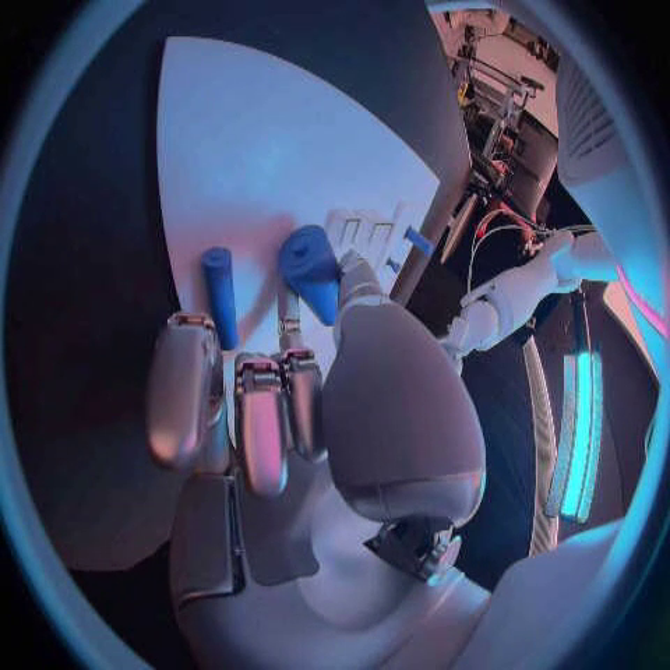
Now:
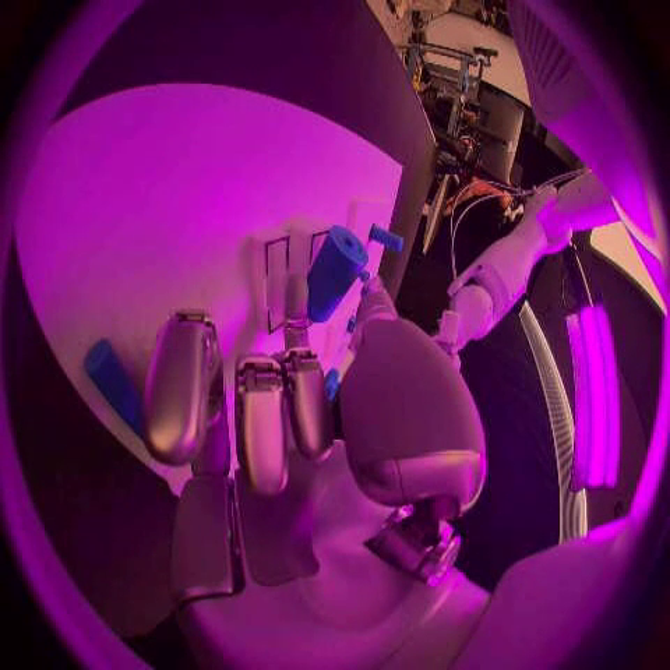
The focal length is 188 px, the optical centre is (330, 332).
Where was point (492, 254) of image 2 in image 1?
[505, 279]
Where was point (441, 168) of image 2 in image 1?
[472, 187]
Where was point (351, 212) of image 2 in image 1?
[397, 211]
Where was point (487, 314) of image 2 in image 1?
[493, 331]
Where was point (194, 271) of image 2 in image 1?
[293, 222]
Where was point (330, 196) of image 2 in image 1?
[386, 195]
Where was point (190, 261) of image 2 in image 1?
[293, 214]
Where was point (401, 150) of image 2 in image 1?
[441, 166]
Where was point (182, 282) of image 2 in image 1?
[283, 227]
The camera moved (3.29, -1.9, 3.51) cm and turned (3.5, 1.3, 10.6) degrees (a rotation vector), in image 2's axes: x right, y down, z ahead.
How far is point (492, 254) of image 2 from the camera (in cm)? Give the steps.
In image 1: (505, 279)
Lens distortion: too large to triangulate
Depth ≈ 28.5 cm
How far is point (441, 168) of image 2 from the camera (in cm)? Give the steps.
In image 1: (472, 187)
Lens distortion: too large to triangulate
Depth ≈ 48.4 cm
